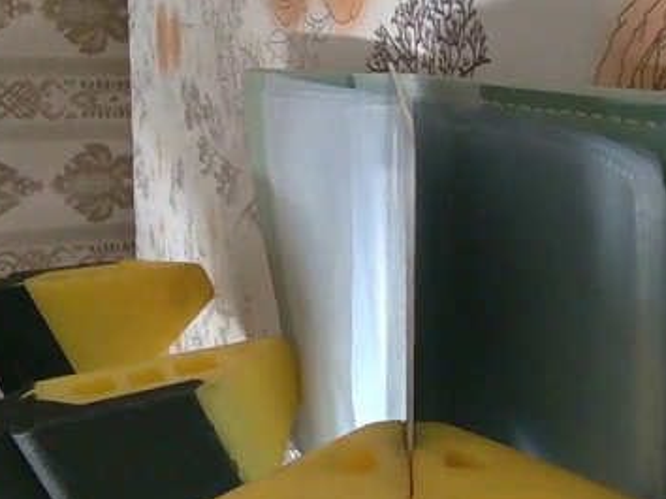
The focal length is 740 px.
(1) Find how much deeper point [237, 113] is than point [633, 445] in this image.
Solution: 7.0 inches
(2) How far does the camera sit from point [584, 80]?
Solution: 3.5 inches
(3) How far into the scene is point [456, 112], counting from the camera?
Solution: 4.0 inches
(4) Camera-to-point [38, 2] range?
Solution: 22.1 inches
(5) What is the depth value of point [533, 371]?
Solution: 3.7 inches
